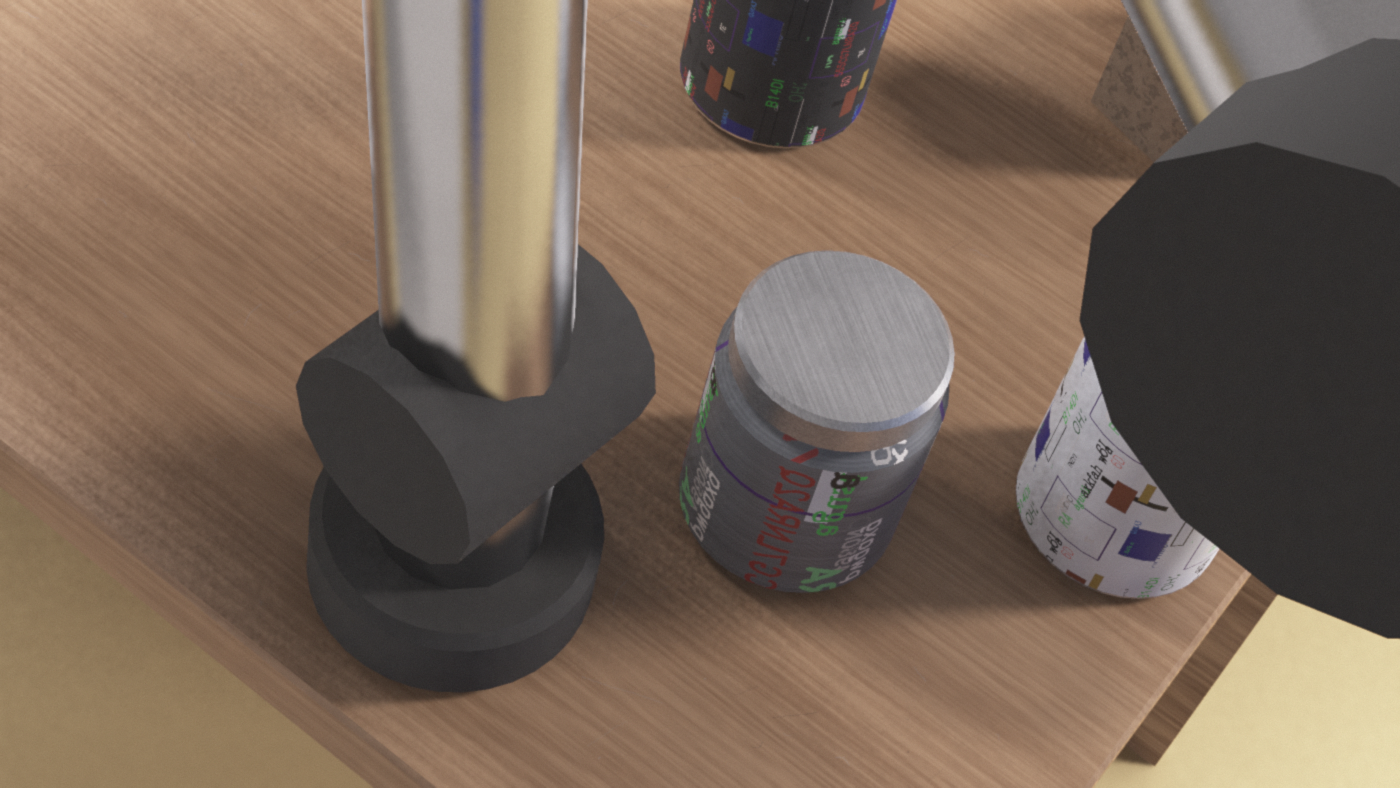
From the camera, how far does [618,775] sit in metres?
0.75

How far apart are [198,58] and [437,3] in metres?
0.36

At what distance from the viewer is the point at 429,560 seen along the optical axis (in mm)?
689

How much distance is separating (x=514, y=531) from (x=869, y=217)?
0.795 ft

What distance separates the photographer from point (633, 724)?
2.484ft

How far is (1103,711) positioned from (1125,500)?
74 millimetres

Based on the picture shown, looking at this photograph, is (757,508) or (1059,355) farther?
(1059,355)

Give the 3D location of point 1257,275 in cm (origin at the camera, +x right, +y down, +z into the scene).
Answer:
(6.6, -1.4, 28.1)

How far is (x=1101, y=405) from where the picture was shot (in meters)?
0.75

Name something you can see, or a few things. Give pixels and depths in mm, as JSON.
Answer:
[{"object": "jar", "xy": [815, 420], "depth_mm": 716}]

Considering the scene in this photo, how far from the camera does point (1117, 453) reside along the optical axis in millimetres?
757

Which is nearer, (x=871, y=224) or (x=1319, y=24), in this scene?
(x=1319, y=24)

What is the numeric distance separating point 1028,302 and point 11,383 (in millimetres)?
368

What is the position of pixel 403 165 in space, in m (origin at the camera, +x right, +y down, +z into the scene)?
(-0.075, -0.058, 0.595)

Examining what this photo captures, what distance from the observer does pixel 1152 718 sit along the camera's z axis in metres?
1.78

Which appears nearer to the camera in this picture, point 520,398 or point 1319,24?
point 1319,24

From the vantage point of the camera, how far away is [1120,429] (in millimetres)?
314

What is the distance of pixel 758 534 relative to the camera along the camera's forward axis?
765 mm
